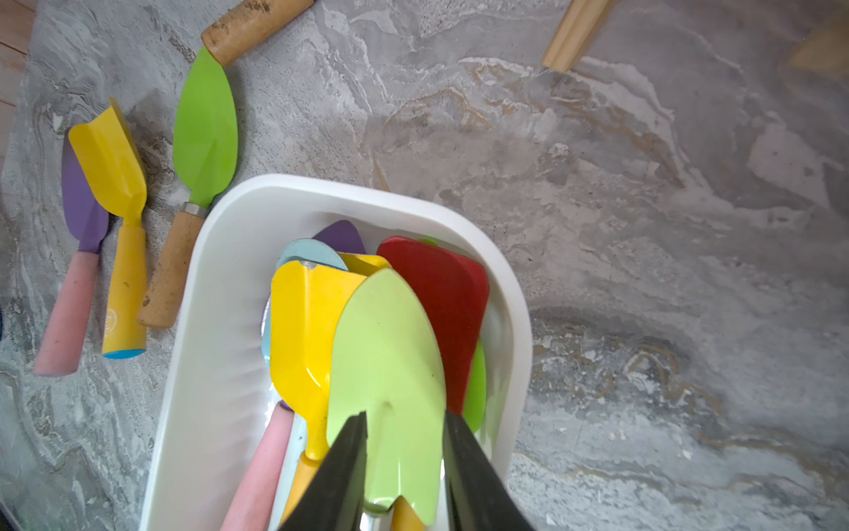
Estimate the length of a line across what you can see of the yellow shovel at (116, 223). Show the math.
Actual size ≈ 19.9 cm
Edges: (100, 115), (137, 355)
Size in the image = √((137 − 100)² + (355 − 115)²) = 243 px
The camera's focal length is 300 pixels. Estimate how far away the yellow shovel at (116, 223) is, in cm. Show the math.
Depth = focal length × actual size / size in the image = 300 × 19.9 / 243 = 24.6 cm
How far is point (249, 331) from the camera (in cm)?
17.9
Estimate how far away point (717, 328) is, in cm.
13.2
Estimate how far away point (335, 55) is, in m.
0.205
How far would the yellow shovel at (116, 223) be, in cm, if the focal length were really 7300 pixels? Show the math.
Depth = focal length × actual size / size in the image = 7300 × 19.9 / 243 = 597.8 cm
